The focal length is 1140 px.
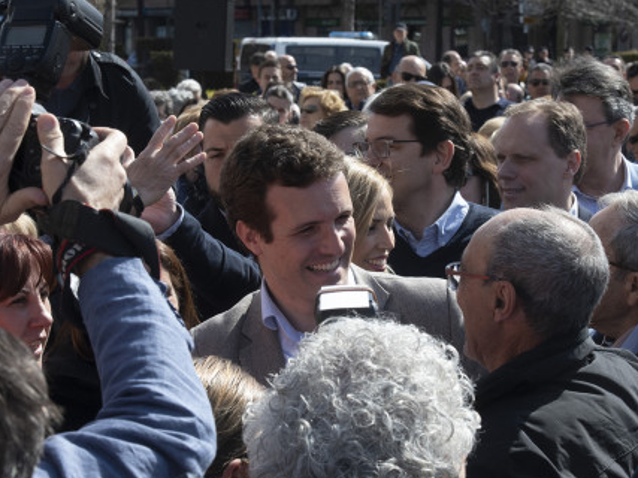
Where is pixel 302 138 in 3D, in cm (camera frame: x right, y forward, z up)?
(-5, 360, 32)

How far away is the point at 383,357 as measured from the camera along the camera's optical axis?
216 cm

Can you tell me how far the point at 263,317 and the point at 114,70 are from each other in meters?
1.69

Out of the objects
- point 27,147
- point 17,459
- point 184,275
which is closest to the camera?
point 17,459

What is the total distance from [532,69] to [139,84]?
29.4ft

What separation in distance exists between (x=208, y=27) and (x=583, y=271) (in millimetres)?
10544

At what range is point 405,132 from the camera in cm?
511

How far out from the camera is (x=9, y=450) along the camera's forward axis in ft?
5.10

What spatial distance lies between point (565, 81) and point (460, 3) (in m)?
44.4

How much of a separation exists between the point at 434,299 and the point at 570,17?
132 feet

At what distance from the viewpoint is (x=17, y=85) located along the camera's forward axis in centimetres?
243

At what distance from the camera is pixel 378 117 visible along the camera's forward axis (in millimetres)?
5207

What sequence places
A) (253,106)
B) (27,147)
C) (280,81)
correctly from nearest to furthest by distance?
(27,147), (253,106), (280,81)

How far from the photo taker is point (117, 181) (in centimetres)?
230

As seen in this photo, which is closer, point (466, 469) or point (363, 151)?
point (466, 469)

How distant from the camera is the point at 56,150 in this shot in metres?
2.28

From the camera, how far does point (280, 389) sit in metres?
2.19

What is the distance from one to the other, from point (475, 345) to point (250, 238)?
0.85 m

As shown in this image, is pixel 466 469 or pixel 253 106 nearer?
pixel 466 469

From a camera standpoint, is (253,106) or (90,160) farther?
(253,106)

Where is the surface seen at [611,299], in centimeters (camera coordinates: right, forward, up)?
(103, 404, -21)

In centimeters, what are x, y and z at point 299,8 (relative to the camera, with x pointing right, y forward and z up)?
(-91, 5338, 1076)

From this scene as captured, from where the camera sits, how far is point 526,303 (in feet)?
10.4
